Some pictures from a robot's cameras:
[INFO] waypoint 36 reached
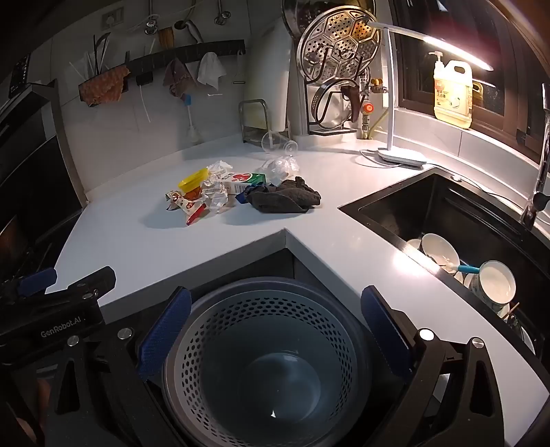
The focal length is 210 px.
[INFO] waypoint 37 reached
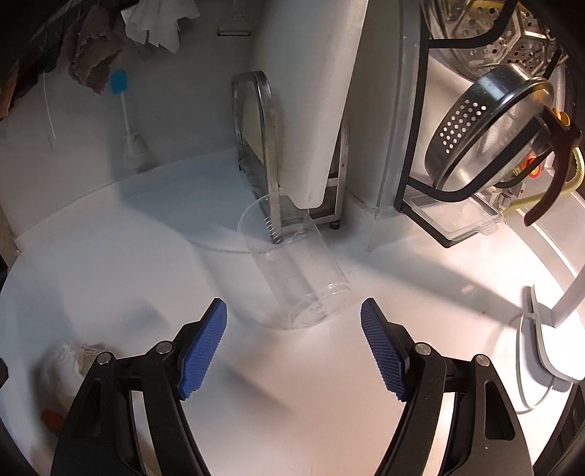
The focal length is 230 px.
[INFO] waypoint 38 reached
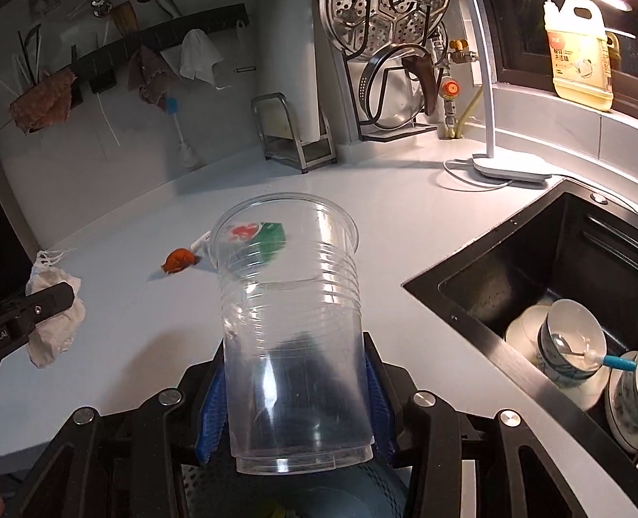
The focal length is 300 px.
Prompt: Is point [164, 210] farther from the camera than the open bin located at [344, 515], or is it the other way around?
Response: Point [164, 210]

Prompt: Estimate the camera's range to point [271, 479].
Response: 319 millimeters

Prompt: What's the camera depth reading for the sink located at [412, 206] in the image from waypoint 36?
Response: 432 millimeters

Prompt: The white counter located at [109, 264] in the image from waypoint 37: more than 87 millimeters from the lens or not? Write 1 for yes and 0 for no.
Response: 1

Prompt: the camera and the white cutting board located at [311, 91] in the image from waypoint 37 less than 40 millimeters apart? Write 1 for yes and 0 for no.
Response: 0

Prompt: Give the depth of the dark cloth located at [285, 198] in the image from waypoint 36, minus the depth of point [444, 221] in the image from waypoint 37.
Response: 130 millimeters

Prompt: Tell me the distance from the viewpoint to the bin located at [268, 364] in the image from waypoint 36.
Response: 410 millimeters

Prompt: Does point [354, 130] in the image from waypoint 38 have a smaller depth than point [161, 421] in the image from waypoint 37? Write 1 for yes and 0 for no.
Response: 0

